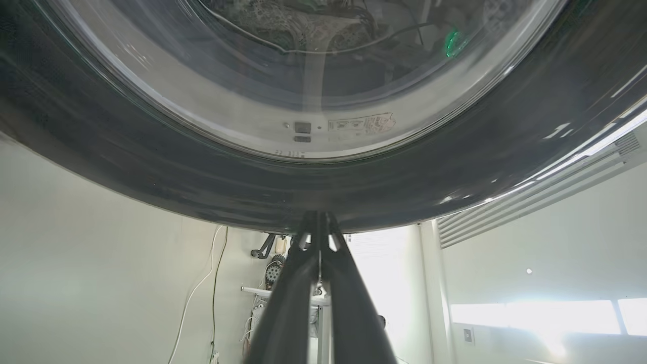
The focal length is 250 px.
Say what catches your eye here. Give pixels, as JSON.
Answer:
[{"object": "door", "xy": [152, 172]}]

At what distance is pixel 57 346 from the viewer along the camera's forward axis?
45.1cm
